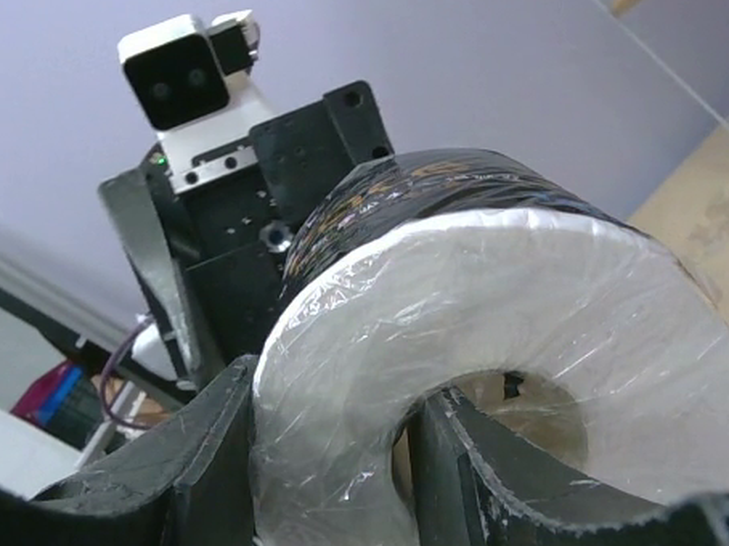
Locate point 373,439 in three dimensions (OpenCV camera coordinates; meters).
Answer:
(0.002, 0.030, 0.115)

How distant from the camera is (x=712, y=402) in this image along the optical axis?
0.116 metres

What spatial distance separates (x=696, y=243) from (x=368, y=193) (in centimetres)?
61.6

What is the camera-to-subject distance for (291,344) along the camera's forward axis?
111 millimetres

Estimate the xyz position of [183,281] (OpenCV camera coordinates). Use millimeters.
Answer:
(-74, 4, 255)

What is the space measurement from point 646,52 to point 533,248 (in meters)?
0.735

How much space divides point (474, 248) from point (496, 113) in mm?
689

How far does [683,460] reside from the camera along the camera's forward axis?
0.396 ft

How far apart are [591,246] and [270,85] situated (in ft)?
2.210

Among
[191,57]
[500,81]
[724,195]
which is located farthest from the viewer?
[500,81]

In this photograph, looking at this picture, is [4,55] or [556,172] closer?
[4,55]

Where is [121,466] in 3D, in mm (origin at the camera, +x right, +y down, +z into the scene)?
(-31, 25, 79)

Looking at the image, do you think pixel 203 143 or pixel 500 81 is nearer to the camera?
pixel 203 143

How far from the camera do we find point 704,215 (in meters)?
0.676

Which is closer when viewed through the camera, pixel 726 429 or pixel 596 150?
pixel 726 429

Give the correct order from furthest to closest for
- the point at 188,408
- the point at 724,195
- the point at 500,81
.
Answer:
the point at 500,81
the point at 724,195
the point at 188,408

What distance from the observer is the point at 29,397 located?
3155 millimetres

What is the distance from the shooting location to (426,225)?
107 mm

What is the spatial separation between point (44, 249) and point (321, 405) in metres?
0.797

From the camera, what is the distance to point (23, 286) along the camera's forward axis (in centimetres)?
76.0

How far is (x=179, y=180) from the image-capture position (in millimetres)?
298

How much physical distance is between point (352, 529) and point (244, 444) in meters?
0.031

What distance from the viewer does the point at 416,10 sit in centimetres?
70.5
